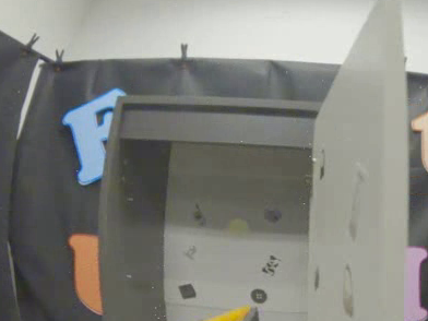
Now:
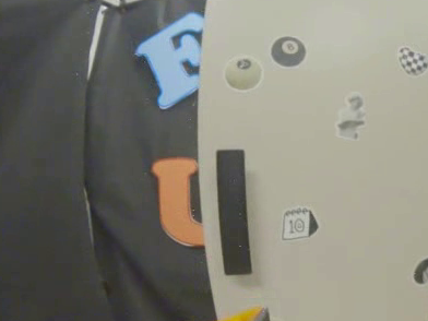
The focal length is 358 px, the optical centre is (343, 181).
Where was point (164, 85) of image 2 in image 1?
[84, 161]
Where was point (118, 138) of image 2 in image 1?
[41, 203]
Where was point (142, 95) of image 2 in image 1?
[65, 166]
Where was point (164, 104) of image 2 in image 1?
[83, 180]
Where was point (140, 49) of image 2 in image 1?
[66, 118]
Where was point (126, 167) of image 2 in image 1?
[46, 233]
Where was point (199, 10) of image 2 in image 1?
[126, 85]
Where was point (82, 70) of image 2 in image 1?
[13, 128]
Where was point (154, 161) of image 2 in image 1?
[71, 233]
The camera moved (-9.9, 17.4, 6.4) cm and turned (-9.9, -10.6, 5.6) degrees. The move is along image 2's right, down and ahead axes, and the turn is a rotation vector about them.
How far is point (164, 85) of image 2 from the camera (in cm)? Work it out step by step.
Match in image 1: (84, 161)
Lens distortion: too large to triangulate
Estimated depth ~ 102.9 cm
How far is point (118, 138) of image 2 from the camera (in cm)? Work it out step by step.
Match in image 1: (41, 203)
Lens distortion: too large to triangulate
Estimated depth ~ 103.1 cm
